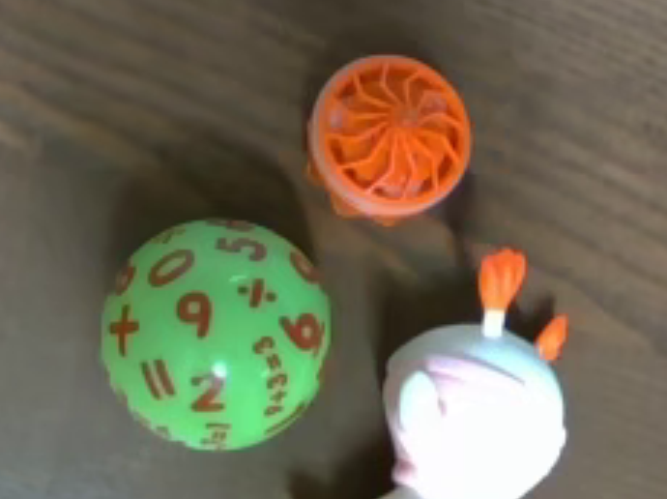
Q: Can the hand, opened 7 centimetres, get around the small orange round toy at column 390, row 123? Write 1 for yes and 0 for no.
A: 1
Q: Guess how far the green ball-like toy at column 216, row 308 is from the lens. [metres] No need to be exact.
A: Approximately 0.24 metres.
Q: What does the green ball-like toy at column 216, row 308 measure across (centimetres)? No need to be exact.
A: Something like 6 centimetres.
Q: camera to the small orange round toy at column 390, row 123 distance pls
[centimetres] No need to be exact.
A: 30 centimetres, roughly.
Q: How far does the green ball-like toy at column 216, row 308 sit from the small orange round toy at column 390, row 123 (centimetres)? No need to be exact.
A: Somewhere around 10 centimetres.
